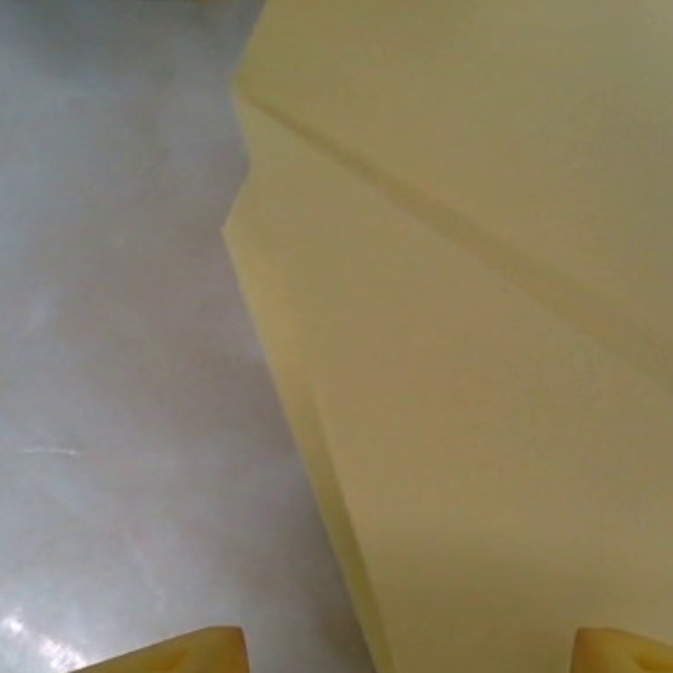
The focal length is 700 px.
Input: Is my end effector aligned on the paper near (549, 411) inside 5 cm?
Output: Yes
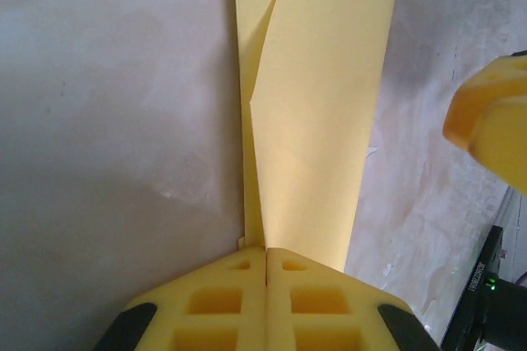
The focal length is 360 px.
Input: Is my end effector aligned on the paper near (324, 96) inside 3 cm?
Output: No
